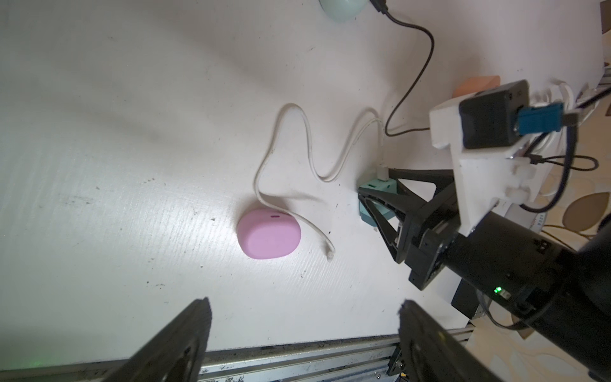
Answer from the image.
Going 0.16 metres along the direction the fingers point: short of the smooth pink oval earbud case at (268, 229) still?
No.
what is distance of the teal charger block at (378, 183) to the camera
In m, please.
0.254 metres.
How far do the fingertips need to slide left or right to match up with the teal charger block at (378, 183) (m)?
Right: 0.089 metres.
Is it a move to the right to line the TCP up with the smooth pink oval earbud case?
No.
